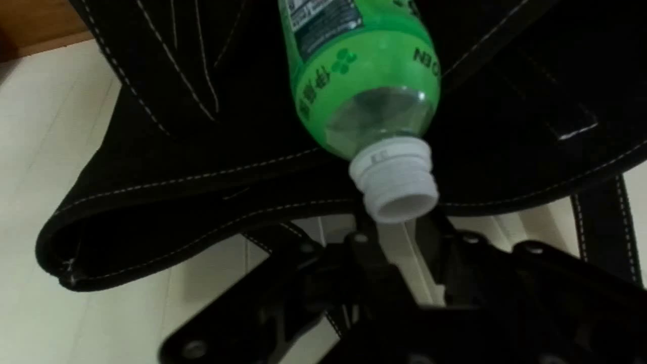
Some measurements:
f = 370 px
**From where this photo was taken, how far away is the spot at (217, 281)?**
Its depth is about 37.5 cm.

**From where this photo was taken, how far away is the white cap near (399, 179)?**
Its depth is about 12.9 cm.

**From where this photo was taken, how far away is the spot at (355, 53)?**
Its depth is about 13.4 cm.

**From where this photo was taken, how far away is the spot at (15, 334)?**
Its depth is about 37.2 cm.

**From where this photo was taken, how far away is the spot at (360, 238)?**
Its depth is about 12.7 cm.

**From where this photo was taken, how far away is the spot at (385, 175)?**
Its depth is about 13.1 cm.

